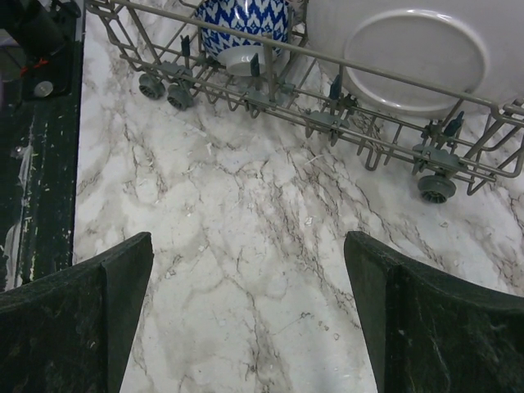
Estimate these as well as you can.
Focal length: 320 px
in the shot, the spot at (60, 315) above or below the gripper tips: below
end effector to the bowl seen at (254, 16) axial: 26 cm
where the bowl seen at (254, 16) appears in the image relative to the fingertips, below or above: above
